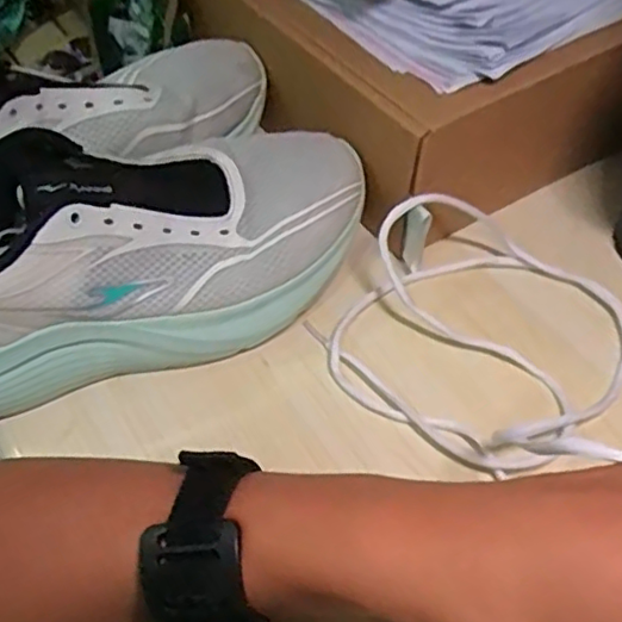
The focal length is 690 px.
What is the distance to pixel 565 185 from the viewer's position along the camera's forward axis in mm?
472

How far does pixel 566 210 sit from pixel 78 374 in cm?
31.2

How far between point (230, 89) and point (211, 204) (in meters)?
0.10

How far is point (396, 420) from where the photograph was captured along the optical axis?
35.6cm

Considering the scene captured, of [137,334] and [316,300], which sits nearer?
[137,334]

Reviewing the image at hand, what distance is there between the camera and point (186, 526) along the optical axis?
0.752 feet

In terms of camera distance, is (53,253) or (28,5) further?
(28,5)

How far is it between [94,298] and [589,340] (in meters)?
0.26

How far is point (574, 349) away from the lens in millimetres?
393

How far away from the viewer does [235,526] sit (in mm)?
225

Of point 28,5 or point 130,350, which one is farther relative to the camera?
point 28,5

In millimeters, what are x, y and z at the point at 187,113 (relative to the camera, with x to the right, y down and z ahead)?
(-74, -114, 422)

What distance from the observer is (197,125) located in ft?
1.40

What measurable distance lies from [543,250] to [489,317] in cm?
7.2

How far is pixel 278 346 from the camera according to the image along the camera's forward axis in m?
0.39

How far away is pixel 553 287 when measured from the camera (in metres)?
0.41

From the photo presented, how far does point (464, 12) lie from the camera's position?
0.40 metres

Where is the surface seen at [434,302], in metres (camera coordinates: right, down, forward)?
(0.067, -0.003, 0.400)

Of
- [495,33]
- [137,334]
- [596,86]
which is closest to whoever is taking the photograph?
[137,334]

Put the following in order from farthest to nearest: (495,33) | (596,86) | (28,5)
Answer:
(28,5), (596,86), (495,33)

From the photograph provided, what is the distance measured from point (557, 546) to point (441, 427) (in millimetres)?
157

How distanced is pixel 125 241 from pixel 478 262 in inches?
8.07

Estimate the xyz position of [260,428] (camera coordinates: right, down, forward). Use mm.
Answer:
(-27, 63, 362)
